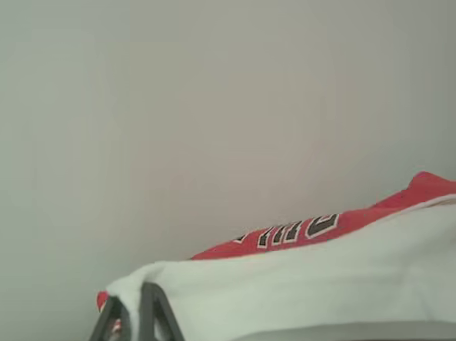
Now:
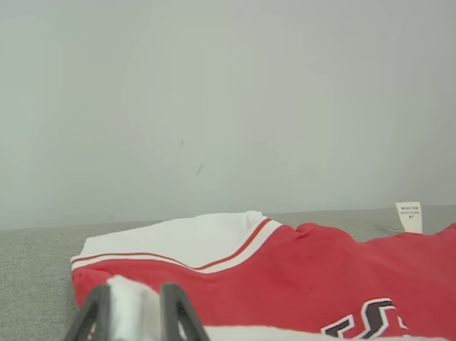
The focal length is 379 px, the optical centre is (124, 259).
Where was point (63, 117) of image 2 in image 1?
[133, 183]
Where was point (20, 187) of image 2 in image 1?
[103, 265]
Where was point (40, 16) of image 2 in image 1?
[90, 90]
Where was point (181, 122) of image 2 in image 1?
[255, 153]
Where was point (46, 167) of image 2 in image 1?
[125, 237]
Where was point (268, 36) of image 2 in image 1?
[329, 37]
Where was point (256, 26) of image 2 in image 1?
[314, 31]
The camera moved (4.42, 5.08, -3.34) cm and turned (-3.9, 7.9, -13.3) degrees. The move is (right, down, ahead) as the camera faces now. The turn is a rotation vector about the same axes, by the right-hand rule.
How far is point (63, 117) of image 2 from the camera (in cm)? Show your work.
Match in image 1: (133, 183)
Lens distortion: small
Corrected for the turn = (133, 183) rotated by (3.9, -7.9, 13.3) degrees = (101, 154)
Parallax in x = 101 − 63 = 38 px
Pixels from centre = 101 − 124 = -23 px
Depth = (focal length × move right − pixels from centre × move ahead) / parallax = (379 × 4.42 − (-23) × (-3.34)) / 38 = (1675.18 − 76.82) / 38 = 1598.36 / 38 = 42.1 cm
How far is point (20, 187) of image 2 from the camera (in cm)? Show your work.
Match in image 1: (103, 265)
Lens distortion: small
Corrected for the turn = (103, 265) rotated by (3.9, -7.9, 13.3) degrees = (52, 228)
Parallax in y = 228 − 187 = 41 px
Pixels from centre = 228 − 259 = -31 px
Depth = (focal length × move down − pixels from centre × move ahead) / parallax = (379 × 5.08 − (-31) × (-3.34)) / 41 = (1925.32 − 103.54) / 41 = 1821.78 / 41 = 44.4 cm
